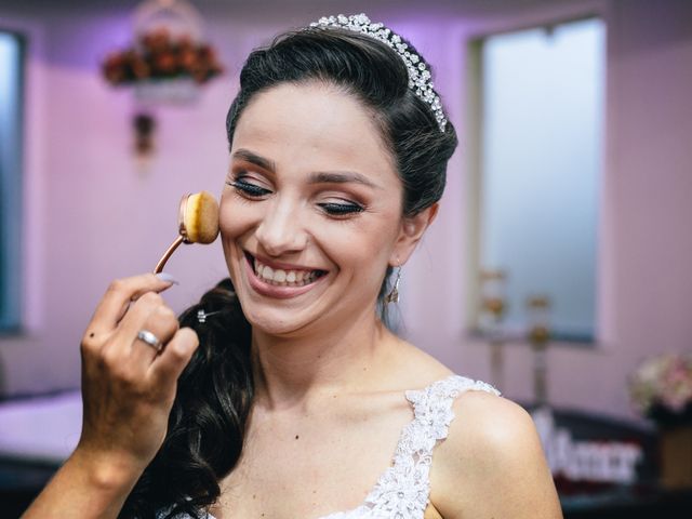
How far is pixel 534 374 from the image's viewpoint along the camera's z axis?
5055mm

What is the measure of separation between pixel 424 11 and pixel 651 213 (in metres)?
1.78

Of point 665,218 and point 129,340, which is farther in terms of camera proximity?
point 665,218

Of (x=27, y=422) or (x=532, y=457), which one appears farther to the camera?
(x=27, y=422)

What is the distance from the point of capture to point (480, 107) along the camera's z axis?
558 cm

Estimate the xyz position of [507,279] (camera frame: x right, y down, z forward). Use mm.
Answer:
(950, 117, 5523)

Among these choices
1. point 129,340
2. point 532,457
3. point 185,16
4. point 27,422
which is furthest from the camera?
point 185,16

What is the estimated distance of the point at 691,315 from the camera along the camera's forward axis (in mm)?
4406

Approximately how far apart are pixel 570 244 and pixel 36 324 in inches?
126

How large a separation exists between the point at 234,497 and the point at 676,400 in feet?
7.30

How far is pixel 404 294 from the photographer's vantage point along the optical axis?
5.77 meters

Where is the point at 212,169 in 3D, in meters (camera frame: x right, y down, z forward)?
(-0.84, -0.57, 5.93)

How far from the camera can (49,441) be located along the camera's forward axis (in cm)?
405

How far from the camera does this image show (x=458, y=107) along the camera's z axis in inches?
218

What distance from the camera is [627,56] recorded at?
15.5 ft

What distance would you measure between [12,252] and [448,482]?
4903 mm

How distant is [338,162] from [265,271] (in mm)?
193

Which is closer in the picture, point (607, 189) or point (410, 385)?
point (410, 385)

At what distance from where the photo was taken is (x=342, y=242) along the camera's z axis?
1.38 meters

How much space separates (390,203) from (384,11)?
4.16 meters

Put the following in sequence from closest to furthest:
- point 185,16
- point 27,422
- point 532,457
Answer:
point 532,457 → point 27,422 → point 185,16

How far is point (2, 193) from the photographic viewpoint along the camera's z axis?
5695 mm

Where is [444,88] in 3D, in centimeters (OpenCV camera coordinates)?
(59, -102, 561)
